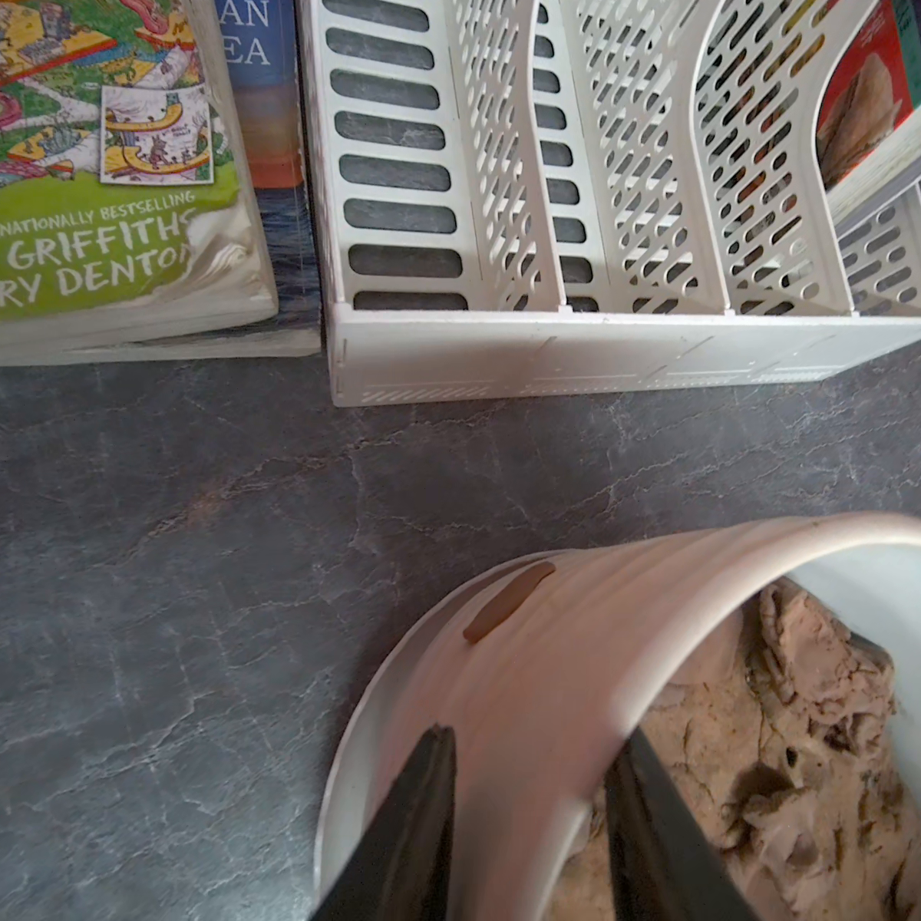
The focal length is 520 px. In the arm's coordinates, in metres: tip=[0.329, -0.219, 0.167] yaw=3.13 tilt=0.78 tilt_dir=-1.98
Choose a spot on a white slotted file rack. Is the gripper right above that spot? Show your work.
White slotted file rack: at (574, 225)
Where the gripper would land: (531, 750)
Offset right in the picture ~ 0.085 m
Offset up in the picture ~ 0.228 m
Picture right, in the arm's axes = (cos(yaw), sin(yaw)) = (cos(3.13), sin(3.13)) = (-1.000, 0.012)
Picture up, in the arm's axes = (-sin(yaw), cos(yaw)) = (-0.012, -1.000)
Move = offset right * picture right + offset up * picture up = 0.085 * (-1.000, 0.012) + 0.228 * (-0.012, -1.000) = (-0.088, -0.227) m
New position = tip + move = (0.329, -0.219) + (-0.088, -0.227) = (0.241, -0.446) m
Distance to move = sqrt((-0.088)**2 + (-0.227)**2) = 0.243 m
Lined up (within 0.02 m)? 0.243 >= 0.02, so no
